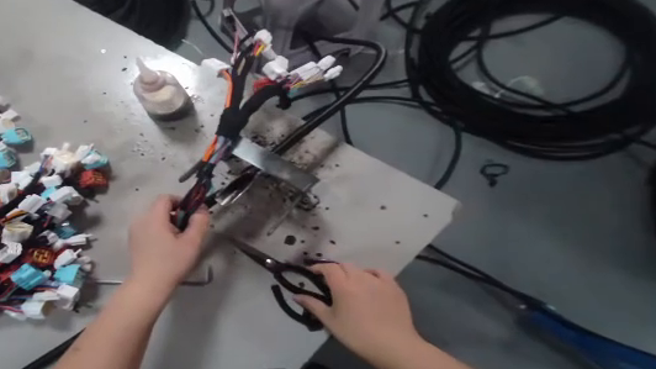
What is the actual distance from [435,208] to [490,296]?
0.972 meters

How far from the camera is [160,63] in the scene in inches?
19.84

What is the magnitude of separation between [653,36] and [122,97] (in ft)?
5.363

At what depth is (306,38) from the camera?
1219mm

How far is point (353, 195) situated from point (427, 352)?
0.737 ft

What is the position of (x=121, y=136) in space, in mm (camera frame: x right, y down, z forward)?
(-278, -87, 479)

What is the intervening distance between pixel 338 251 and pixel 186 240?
0.208 meters

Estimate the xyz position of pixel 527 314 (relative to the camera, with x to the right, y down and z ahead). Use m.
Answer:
(0.506, 0.464, 1.329)

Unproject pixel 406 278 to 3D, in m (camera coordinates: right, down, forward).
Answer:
(0.226, 0.398, 1.426)

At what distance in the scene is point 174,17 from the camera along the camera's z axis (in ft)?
3.984

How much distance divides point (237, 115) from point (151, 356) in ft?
1.293

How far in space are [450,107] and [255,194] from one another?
107.8 centimetres

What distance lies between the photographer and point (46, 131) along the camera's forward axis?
0.461 m

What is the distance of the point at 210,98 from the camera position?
0.509 metres

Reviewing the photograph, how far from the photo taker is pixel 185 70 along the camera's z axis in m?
0.514

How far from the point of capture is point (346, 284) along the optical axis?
42.9 cm

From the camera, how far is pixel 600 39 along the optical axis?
1.497m

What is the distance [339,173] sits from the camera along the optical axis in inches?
20.78
